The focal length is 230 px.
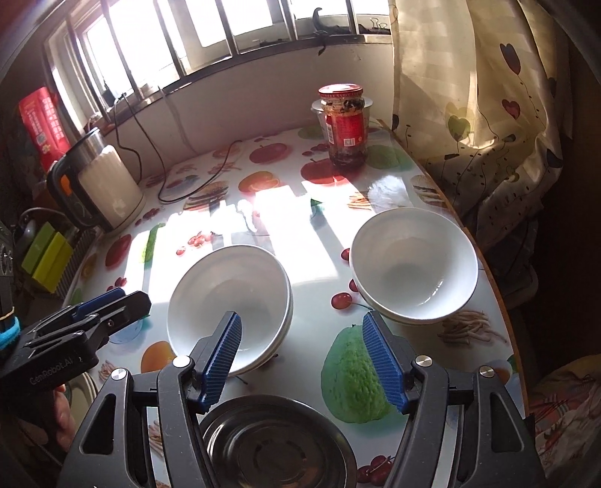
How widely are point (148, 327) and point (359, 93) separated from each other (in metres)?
0.43

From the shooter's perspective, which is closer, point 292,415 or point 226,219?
point 292,415

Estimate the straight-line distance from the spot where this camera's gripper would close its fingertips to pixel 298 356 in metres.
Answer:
0.09

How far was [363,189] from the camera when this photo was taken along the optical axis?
31.8cm

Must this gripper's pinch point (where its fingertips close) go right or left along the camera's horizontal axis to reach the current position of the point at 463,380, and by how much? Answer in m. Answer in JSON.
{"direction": "right", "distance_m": 0.061}

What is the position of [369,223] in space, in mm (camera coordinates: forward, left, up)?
(199, -61, 28)

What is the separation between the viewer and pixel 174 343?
0.15 meters

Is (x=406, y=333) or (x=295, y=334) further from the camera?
(x=295, y=334)

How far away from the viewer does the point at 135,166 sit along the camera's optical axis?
52.7cm

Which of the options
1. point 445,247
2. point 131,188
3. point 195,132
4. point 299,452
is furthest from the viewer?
point 195,132

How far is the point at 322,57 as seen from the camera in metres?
0.38

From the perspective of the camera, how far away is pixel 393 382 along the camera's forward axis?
7.2cm

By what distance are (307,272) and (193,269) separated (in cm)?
12.0

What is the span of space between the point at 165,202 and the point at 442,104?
1.960 ft

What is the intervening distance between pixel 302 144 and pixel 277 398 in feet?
1.49

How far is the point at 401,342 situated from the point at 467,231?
0.780ft

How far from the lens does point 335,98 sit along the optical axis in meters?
0.26

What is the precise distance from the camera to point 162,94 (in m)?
0.40

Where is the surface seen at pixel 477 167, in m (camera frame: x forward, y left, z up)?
(0.335, -0.353, 0.175)

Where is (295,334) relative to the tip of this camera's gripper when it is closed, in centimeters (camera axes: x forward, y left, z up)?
(8.4, 0.5, -3.9)

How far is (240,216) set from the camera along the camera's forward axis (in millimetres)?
336

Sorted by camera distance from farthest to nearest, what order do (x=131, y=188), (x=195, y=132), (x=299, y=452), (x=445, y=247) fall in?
(x=195, y=132)
(x=131, y=188)
(x=445, y=247)
(x=299, y=452)

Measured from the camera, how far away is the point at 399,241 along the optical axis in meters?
0.20

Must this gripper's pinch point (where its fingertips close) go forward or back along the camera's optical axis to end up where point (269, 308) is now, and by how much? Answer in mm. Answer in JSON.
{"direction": "forward", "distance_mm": 56}

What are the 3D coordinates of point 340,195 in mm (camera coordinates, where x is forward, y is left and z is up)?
(319, -57, 85)

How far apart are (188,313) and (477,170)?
52.7 centimetres

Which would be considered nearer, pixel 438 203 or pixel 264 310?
pixel 264 310
